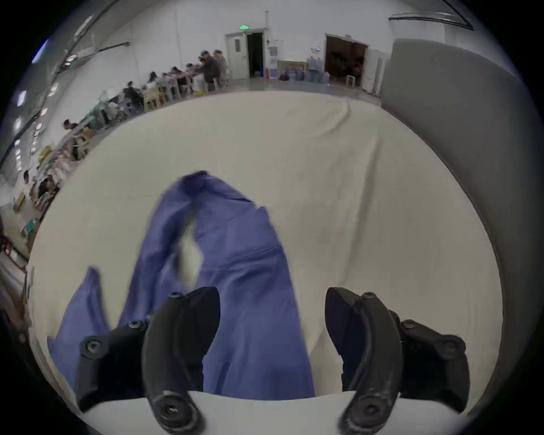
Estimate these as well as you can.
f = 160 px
Guess how far the point at x=298, y=192 is from the lens.
a) 23.6 centimetres
b) 14.0 centimetres
Answer: a
Work out how far the point at x=359, y=188 is from the camera's viewpoint.
a) 24.0 centimetres
b) 49.5 centimetres
Answer: a
How far away does the point at x=272, y=343 sit from the point where this was shot?
a) 12.1 centimetres
b) 24.1 centimetres
Answer: a
